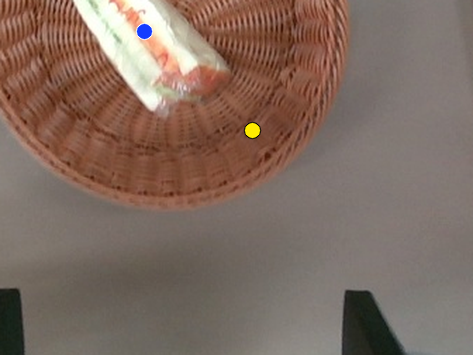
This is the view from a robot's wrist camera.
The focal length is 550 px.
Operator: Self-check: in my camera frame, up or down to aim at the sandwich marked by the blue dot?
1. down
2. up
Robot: 2. up
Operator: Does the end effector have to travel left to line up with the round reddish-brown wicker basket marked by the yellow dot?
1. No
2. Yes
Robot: 1. No
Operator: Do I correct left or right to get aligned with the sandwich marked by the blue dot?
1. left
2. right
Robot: 1. left
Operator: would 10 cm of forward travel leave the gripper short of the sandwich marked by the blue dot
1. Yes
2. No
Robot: 1. Yes
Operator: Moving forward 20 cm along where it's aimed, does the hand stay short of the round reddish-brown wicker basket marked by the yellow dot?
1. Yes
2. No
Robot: 1. Yes
